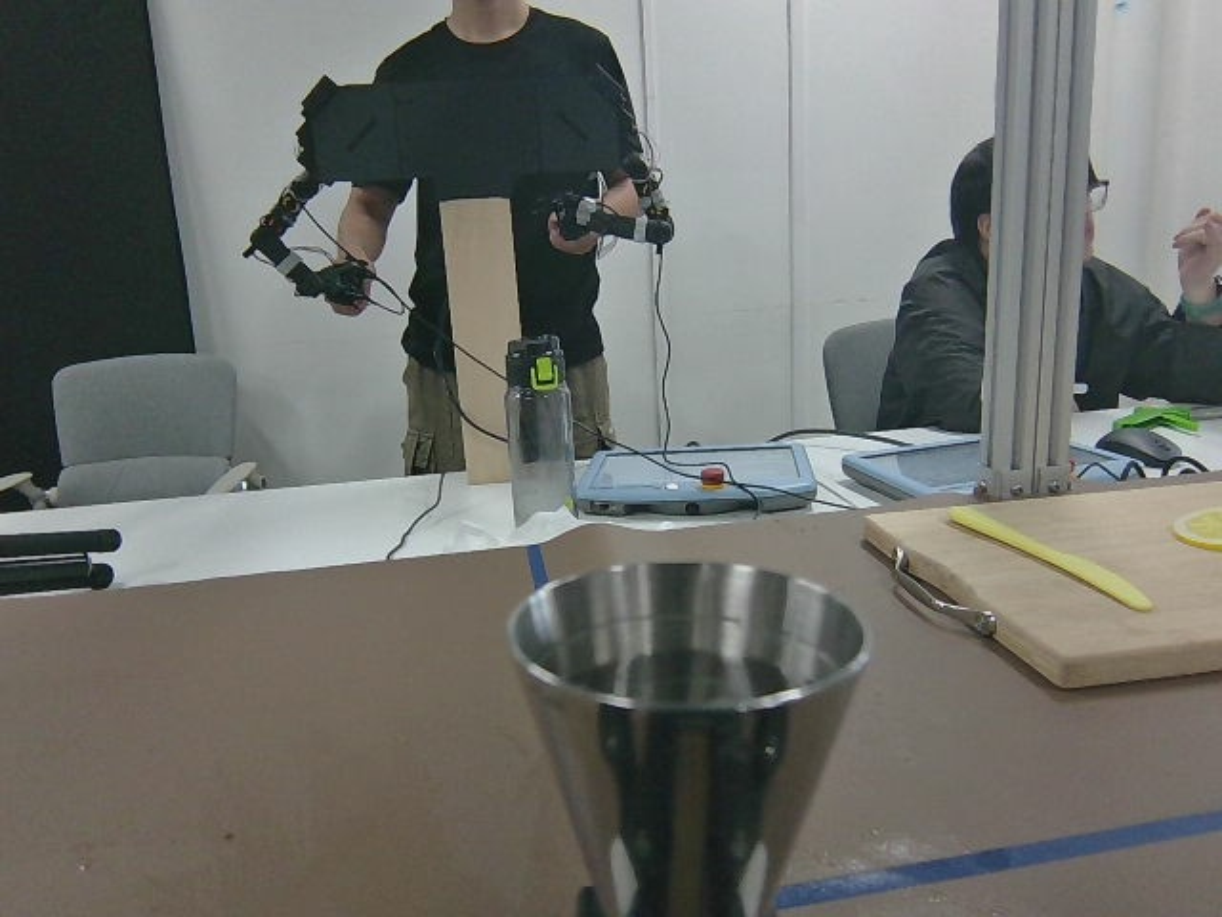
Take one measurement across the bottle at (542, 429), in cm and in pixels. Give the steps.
Physical size ≈ 6.6 cm
Opposite edges: (509, 432), (572, 427)
Size in pixels = √((572 - 509)² + (432 - 427)²) = 63 px
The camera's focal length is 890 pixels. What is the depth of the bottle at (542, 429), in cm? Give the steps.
Depth = focal length · physical size / size in pixels = 890 · 6.6 / 63 = 93.2 cm
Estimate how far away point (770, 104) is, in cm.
252.1
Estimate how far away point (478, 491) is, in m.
1.251
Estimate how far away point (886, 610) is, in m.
0.526
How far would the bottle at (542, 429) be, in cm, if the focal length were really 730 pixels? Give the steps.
Depth = focal length · physical size / size in pixels = 730 · 6.6 / 63 = 76.5 cm
